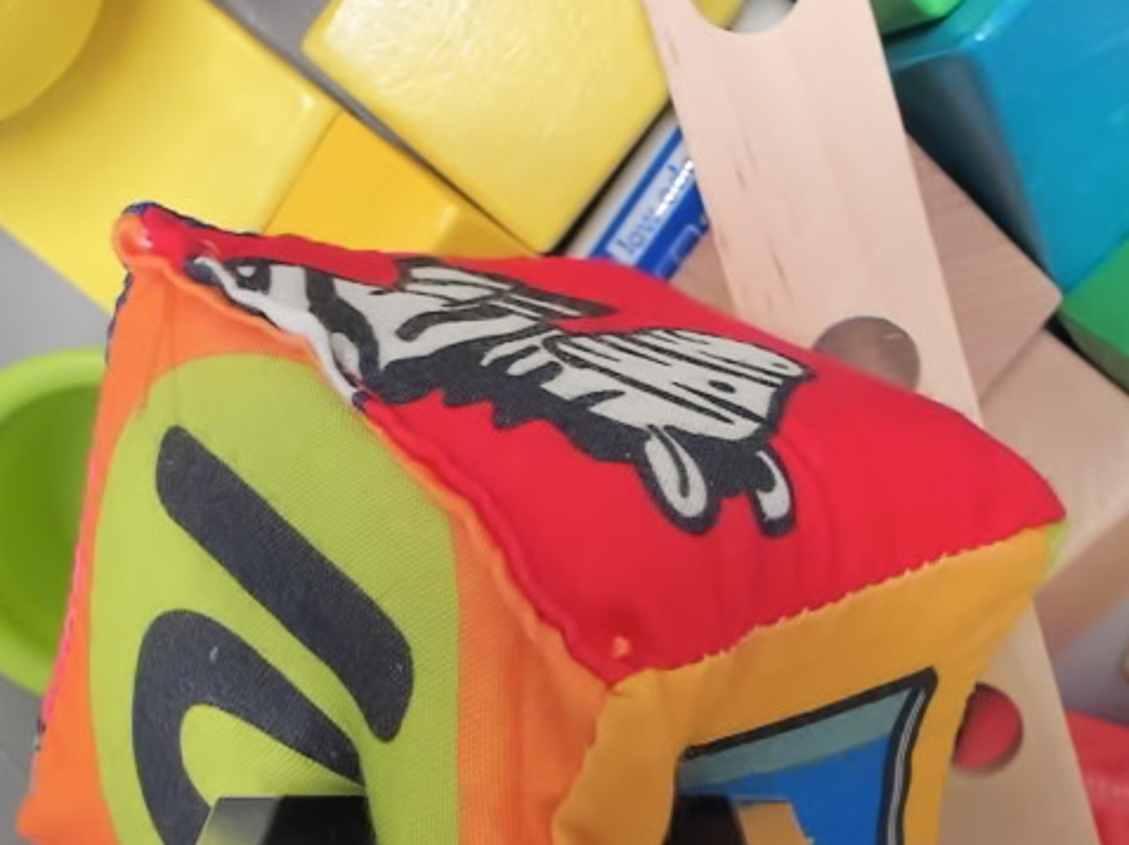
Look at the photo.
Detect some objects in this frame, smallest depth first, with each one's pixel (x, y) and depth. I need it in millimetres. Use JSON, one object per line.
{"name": "yellow wooden block", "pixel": [357, 190], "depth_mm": 168}
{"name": "natural wooden block", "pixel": [1000, 298], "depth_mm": 179}

